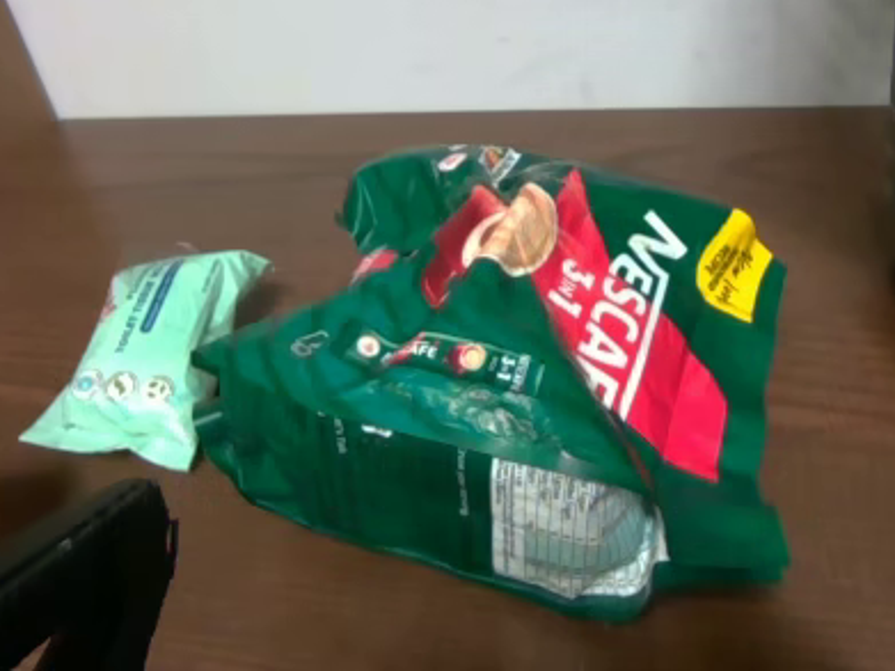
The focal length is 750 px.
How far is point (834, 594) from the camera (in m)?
0.256
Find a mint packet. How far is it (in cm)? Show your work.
Pixel: (131, 395)
Edges: (105, 451), (182, 258)
Apparent size = √((182 - 105)² + (451 - 258)²) = 208 px
Real size ≈ 9.8 cm
Depth = focal length · real size / apparent size = 750 · 9.8 / 208 = 35.3 cm
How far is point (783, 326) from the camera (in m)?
0.377
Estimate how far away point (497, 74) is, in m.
0.612
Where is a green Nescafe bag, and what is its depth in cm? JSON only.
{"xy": [493, 417], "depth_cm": 23.3}
